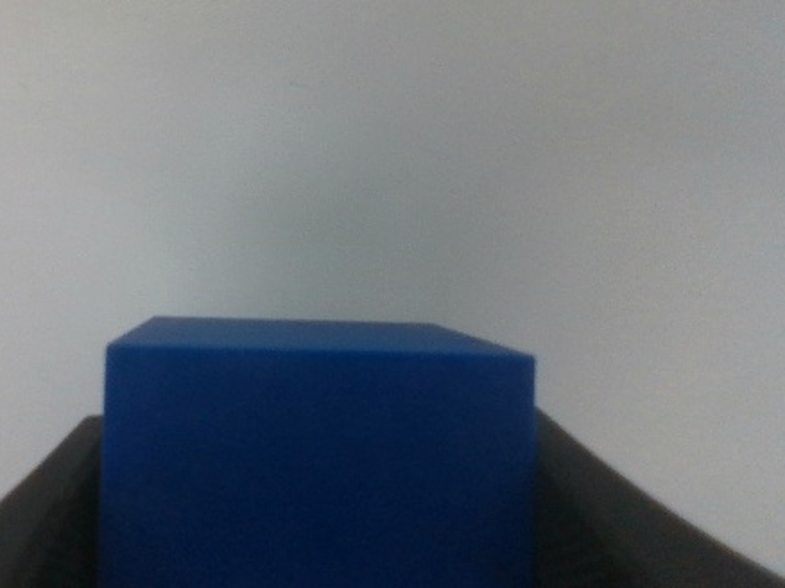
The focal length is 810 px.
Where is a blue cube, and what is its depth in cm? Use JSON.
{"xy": [318, 443], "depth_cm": 10.3}
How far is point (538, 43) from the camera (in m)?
0.19
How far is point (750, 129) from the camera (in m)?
0.19
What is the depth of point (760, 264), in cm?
19.2
